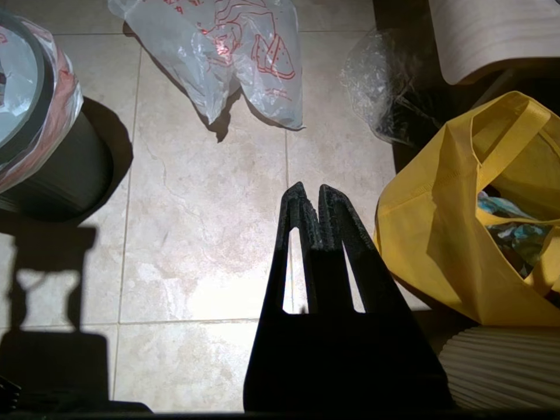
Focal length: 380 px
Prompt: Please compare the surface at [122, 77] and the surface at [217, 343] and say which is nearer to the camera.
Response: The surface at [217, 343].

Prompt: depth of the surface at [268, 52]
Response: 0.694 meters.

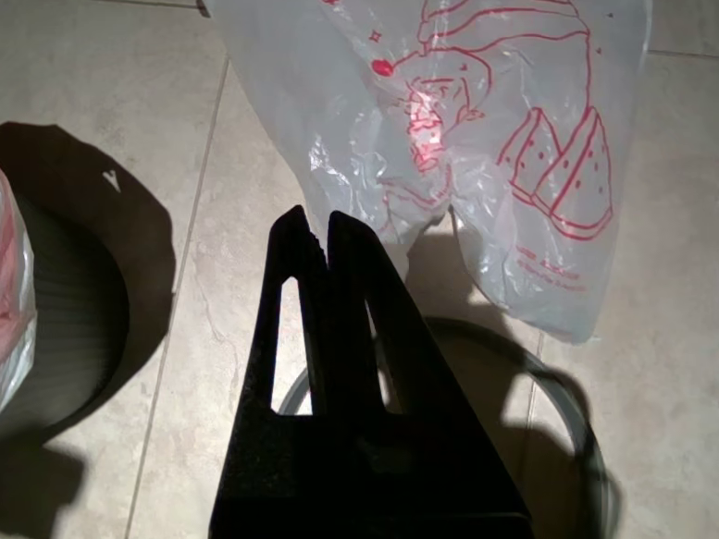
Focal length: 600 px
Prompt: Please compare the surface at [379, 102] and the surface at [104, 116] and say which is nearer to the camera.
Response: The surface at [379, 102].

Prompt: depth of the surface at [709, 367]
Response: 0.485 meters.

